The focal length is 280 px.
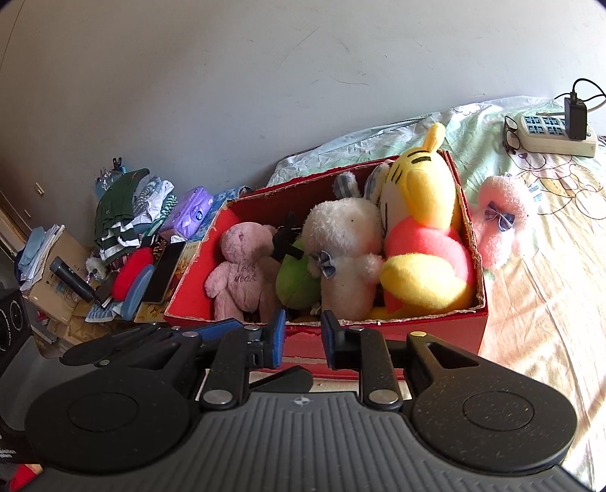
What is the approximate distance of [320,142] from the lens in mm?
717

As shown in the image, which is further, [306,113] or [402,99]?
[306,113]

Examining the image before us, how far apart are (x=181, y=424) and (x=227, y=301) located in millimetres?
288

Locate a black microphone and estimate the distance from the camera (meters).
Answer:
(71,279), 0.749 meters

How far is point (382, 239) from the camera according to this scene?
0.812 feet

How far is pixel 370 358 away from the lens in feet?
0.24

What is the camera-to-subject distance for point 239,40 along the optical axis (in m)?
0.54

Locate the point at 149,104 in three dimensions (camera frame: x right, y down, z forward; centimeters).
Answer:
(-47.3, -43.8, 69.9)

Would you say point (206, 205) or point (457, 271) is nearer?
point (457, 271)

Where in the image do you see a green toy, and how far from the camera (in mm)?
(295,279), 291 mm

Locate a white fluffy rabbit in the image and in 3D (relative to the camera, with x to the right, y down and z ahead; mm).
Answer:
(344, 249), at (35, 3, 240)

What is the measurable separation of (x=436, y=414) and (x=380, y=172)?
254 millimetres

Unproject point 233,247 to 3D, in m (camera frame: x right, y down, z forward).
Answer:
(-0.082, 0.001, 0.326)

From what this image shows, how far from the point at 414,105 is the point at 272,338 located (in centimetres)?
67.2

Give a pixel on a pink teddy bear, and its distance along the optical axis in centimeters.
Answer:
(242, 273), 32.8 centimeters

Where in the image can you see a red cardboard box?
[442, 334]

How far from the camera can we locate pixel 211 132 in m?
0.75

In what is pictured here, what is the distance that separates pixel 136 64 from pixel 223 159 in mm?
427

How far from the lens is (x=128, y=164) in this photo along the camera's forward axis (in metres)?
0.89

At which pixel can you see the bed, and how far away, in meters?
(538, 273), 0.247 meters

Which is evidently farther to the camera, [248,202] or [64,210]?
[64,210]

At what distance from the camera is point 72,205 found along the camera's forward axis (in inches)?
46.08

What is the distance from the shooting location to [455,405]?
4.9 cm
